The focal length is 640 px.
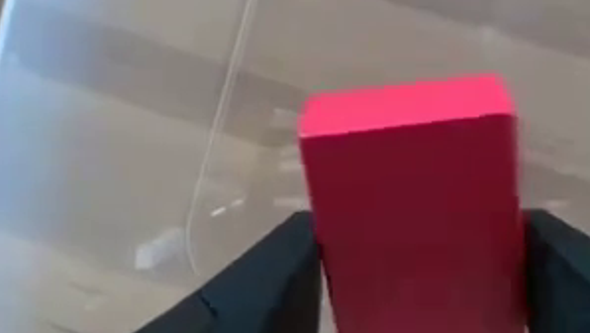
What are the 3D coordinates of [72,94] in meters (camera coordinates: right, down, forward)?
(-0.059, -0.020, 0.178)

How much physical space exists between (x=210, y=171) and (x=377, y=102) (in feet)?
0.296

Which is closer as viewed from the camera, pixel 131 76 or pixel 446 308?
pixel 446 308

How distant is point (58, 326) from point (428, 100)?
0.457 feet

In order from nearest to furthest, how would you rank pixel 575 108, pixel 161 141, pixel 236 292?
pixel 236 292 → pixel 575 108 → pixel 161 141

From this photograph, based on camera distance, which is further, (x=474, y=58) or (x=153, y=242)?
(x=153, y=242)

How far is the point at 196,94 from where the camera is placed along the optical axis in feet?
0.566

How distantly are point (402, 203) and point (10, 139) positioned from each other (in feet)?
0.431

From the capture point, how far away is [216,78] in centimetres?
17.1

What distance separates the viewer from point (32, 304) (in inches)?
7.37

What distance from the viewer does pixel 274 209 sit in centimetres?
17.3

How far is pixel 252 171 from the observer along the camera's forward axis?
173mm

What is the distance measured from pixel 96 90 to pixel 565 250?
132mm

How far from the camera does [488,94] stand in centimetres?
8.8

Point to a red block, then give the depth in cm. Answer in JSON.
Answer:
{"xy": [416, 244], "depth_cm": 9.1}

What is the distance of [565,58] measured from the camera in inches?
6.05

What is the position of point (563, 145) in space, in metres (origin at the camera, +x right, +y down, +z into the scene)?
(0.069, -0.005, 0.159)

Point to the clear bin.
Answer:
[115,26]

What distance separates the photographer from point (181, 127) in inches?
6.87
